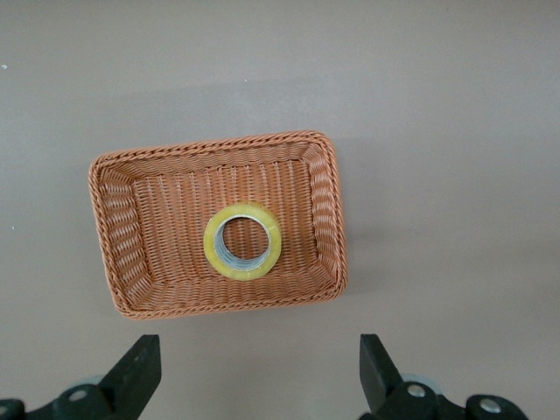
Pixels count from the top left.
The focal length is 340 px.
[INFO] width of the tape in scene: 11 cm
[INFO] true length of the basket: 34 cm
[INFO] the basket - width: 24 cm
